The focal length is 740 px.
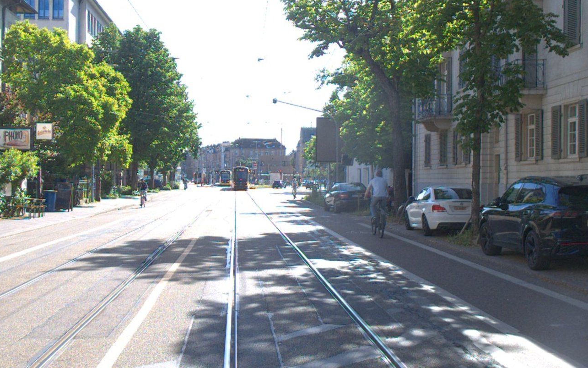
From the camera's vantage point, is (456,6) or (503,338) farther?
(456,6)

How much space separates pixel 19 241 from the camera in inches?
777

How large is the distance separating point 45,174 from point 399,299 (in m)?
30.5

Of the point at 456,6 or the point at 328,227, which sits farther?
the point at 328,227

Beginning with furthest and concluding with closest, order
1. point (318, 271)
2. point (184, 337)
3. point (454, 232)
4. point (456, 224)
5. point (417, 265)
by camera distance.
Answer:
point (454, 232), point (456, 224), point (417, 265), point (318, 271), point (184, 337)

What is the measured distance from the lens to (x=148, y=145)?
73349 millimetres

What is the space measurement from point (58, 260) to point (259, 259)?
153 inches

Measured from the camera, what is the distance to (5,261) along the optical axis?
1401 centimetres

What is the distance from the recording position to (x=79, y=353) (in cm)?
648

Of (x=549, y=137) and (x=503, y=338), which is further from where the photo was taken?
(x=549, y=137)

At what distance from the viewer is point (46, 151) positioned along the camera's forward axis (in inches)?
1435

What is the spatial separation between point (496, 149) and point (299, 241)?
15225mm

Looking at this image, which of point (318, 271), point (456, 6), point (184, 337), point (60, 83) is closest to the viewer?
point (184, 337)

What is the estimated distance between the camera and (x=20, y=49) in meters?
45.5

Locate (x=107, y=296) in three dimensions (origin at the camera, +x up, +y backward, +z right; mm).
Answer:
(-1416, -9685, -2469)

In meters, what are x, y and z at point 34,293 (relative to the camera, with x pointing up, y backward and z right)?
(-1.40, -9.76, -3.48)

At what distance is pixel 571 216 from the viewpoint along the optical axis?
12.9 metres

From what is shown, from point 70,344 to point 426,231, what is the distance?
15.6m

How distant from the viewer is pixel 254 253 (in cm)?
1562

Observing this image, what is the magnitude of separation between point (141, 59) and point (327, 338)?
64.4m

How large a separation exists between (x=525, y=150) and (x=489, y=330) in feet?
68.5

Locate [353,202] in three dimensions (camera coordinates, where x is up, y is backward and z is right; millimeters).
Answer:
(-879, -37038, 2952)

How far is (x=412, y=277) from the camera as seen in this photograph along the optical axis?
12.2m
